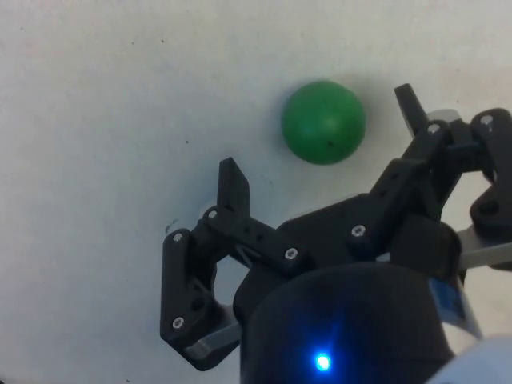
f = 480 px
the green ball aperture needed: 4.3 cm
distance camera to the green ball: 24.1 cm
